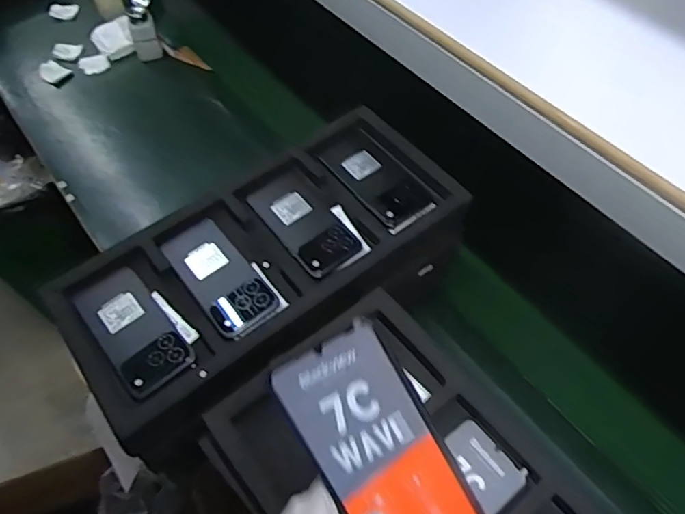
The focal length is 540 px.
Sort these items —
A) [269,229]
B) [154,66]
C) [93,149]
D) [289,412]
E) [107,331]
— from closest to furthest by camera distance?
1. [289,412]
2. [107,331]
3. [269,229]
4. [93,149]
5. [154,66]

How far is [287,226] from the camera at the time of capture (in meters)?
0.685

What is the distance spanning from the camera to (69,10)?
1.283 meters

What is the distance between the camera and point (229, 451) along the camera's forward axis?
51.9 centimetres

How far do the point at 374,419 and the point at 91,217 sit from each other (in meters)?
0.865

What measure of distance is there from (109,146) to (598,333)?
96.4cm

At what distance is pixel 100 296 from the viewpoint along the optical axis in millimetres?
625

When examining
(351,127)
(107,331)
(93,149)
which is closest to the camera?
(107,331)

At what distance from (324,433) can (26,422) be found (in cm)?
156.8

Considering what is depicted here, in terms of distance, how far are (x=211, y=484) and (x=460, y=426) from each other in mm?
614

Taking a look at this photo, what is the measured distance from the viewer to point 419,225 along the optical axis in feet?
2.146

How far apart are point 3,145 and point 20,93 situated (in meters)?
0.221

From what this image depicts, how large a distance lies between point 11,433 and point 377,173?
1.406 meters

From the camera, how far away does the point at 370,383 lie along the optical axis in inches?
13.15

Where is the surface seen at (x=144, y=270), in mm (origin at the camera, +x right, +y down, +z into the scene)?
(-239, 16, 649)

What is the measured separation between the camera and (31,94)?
1.150 m

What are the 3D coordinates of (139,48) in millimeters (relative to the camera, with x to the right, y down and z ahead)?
(-447, -457, 1183)

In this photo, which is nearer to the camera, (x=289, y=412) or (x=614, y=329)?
(x=289, y=412)

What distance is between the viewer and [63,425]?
5.197 ft

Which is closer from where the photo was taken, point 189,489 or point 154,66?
point 189,489

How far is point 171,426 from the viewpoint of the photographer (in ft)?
1.856

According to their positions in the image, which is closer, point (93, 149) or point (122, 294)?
point (122, 294)

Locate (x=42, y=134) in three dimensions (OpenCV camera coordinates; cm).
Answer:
(-60.8, -24.7, 109.0)
